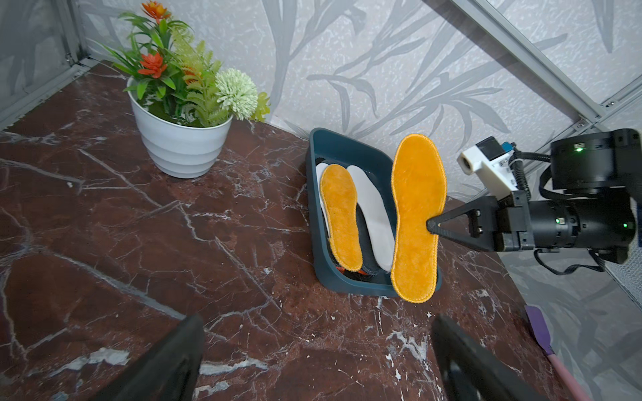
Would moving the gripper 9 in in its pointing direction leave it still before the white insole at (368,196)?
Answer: Yes
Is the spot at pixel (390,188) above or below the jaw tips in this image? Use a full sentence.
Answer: In the image, the spot at pixel (390,188) is above the jaw tips.
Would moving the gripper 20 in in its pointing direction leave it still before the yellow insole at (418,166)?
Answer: No
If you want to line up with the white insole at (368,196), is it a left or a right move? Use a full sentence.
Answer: To line up with the white insole at (368,196), the gripper must shift right.
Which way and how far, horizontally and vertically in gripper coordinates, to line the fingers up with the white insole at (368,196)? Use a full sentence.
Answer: The sideways and vertical offset from the gripper's axis to the white insole at (368,196) is 10.7 cm to the right and 12.8 cm down.
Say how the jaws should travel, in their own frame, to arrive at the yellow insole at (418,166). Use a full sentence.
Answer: In the end effector's own frame, reaching the yellow insole at (418,166) takes a move of 15.2 cm to the right, 2.6 cm down and 27.0 cm forward.
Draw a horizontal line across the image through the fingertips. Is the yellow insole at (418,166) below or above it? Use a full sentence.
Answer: The yellow insole at (418,166) appears above the fingertips in the image.
